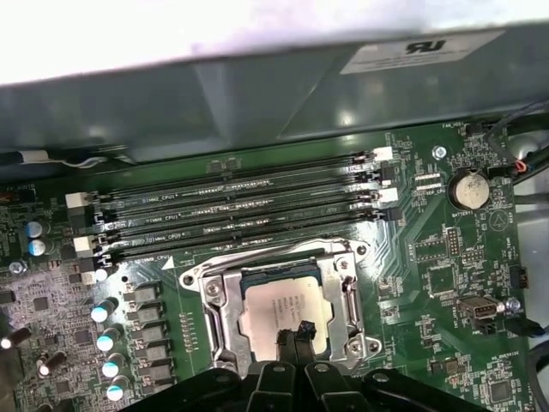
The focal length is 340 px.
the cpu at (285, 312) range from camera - 178mm
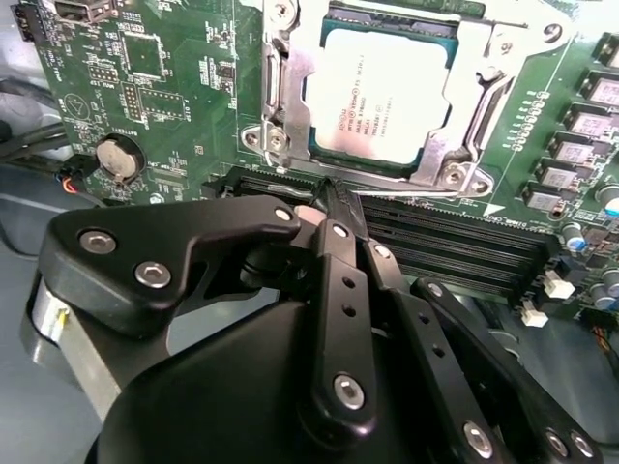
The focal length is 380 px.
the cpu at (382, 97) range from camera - 131mm
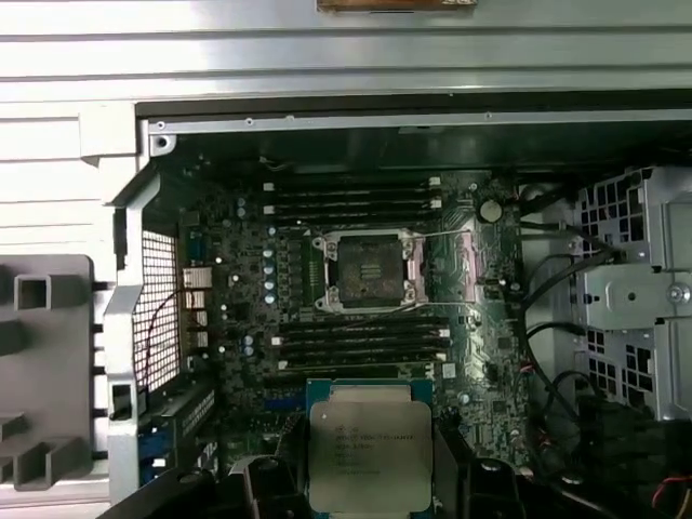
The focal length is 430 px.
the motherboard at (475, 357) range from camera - 397mm
